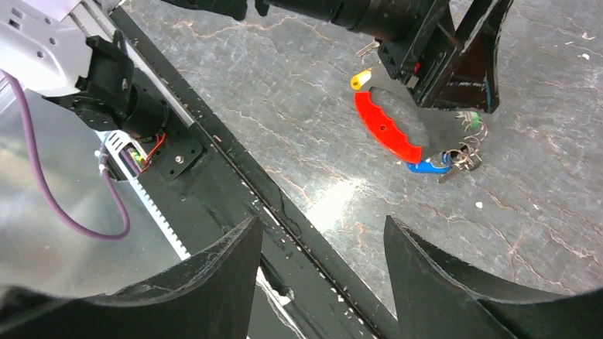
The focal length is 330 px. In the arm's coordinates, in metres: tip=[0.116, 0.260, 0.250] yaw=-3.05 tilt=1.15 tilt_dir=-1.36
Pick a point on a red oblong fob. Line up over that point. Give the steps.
Red oblong fob: pixel (390, 137)
Where the gripper would land: (378, 253)
Offset right in the image ≈ 0.021 m
Offset up in the image ≈ 0.133 m
Image right, in the arm's axes = (cos(yaw), sin(yaw)) = (cos(-3.05), sin(-3.05)) = (-0.996, -0.091)
Image up, in the arm's axes = (-sin(yaw), cos(yaw)) = (0.091, -0.996)
Move = offset right * image right + offset up * image up = 0.021 * (-0.996, -0.091) + 0.133 * (0.091, -0.996) = (-0.009, -0.134) m
Target = tip + move = (0.116, 0.260) + (-0.009, -0.134) = (0.107, 0.126) m
Length of the move = sqrt((-0.009)^2 + (-0.134)^2) = 0.134 m
Lined up to begin with (within 0.02 m)? 0.134 >= 0.02, so no
